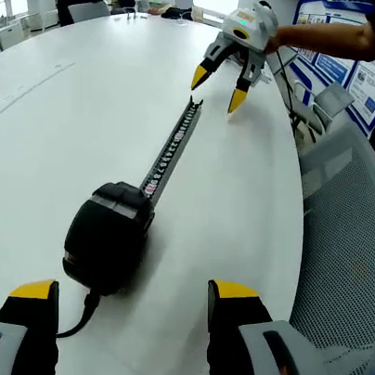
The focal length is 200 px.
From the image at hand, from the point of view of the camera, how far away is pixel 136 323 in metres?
0.148

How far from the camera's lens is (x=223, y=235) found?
22.5 centimetres

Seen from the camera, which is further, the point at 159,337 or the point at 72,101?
the point at 72,101

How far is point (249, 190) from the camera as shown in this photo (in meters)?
0.275

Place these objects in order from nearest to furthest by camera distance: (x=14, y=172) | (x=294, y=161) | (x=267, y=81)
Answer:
(x=14, y=172)
(x=294, y=161)
(x=267, y=81)

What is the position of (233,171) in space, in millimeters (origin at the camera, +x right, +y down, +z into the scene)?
(69, -24, 286)

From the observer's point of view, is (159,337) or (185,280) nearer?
(159,337)

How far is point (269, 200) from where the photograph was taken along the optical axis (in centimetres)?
27.8

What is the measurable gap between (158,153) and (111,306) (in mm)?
199

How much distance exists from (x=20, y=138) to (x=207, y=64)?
33.2 cm

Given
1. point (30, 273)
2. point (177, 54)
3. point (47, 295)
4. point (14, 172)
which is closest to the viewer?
point (47, 295)

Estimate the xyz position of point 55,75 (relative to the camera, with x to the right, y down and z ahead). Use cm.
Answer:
(-30.1, -28.3, 34.1)

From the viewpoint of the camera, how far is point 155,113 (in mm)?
318

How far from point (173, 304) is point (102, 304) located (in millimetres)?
69

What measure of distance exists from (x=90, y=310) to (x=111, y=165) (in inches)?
6.79

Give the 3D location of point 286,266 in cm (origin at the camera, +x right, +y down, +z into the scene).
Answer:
(14.0, 10.1, 22.7)

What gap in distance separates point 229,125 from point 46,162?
0.312m

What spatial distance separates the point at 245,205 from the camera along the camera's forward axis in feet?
0.847

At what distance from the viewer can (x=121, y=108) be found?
30.4cm

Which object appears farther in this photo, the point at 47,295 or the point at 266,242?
the point at 266,242

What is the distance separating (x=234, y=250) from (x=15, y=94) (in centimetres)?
51.9

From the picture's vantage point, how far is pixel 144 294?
0.543ft

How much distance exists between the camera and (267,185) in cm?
29.3
